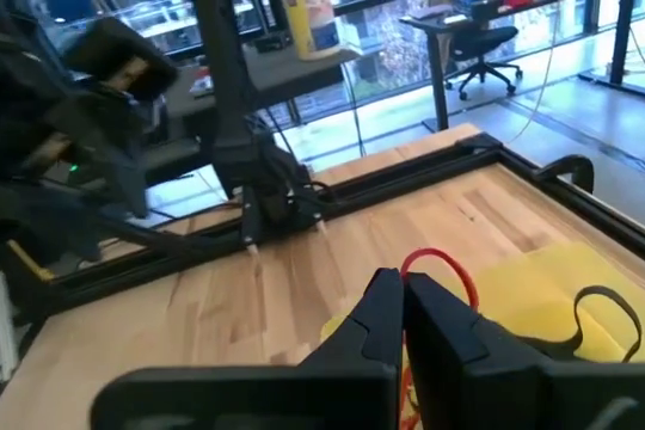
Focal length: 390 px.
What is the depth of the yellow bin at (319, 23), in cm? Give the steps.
True span ≈ 10.1 cm
Edges: (292, 31), (334, 23)
Span in the image = √((334 - 292)² + (31 - 23)²) = 43 px
Depth = focal length × true span / span in the image = 390 × 10.1 / 43 = 91.6 cm
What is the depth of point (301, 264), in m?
0.53
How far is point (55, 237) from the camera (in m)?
0.24
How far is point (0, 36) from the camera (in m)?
0.20
